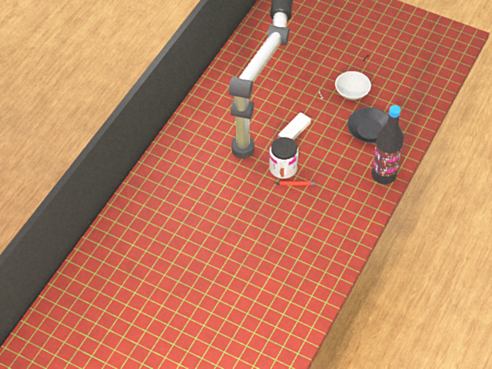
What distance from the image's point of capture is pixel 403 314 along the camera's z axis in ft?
12.356

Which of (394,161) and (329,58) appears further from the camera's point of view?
(329,58)

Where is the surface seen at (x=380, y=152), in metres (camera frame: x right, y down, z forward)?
(0.386, -0.092, 3.001)

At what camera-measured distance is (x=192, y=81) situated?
131.85 inches

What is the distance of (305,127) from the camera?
3.234 metres

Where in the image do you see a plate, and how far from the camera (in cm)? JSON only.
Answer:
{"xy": [367, 124], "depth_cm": 323.7}

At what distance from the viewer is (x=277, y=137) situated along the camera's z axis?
307.9 centimetres

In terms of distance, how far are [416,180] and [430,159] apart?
0.122m

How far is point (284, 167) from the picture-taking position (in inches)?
120.96

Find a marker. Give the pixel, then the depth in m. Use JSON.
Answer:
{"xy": [296, 183], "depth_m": 3.098}

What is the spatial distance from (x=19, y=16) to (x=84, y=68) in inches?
17.71

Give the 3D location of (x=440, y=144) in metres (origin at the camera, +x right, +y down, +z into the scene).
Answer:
(0.789, -0.163, 4.223)

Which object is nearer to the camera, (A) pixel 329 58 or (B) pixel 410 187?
(A) pixel 329 58

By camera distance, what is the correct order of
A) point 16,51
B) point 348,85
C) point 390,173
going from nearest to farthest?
point 390,173 < point 348,85 < point 16,51

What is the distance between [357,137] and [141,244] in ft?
2.444

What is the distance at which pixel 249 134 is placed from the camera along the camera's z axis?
10.231 feet

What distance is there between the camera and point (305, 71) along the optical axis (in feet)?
11.068

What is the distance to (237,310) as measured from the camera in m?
2.860

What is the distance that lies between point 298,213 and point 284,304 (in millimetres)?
308
